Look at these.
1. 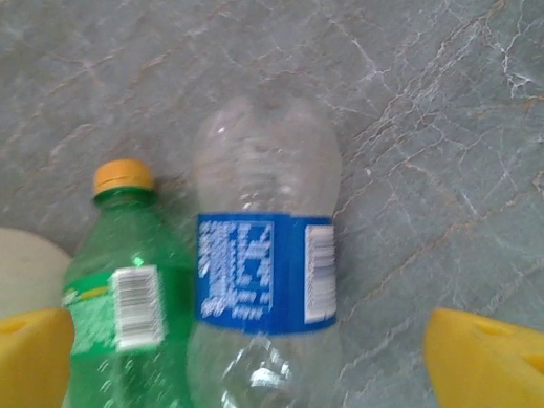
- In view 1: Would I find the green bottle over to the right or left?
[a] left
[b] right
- [a]
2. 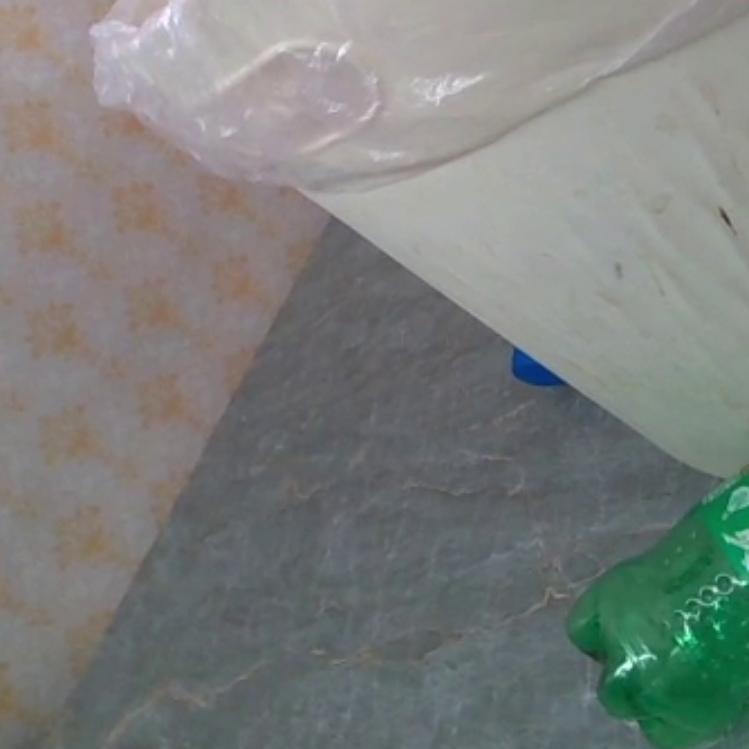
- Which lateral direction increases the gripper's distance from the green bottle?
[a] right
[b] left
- [b]
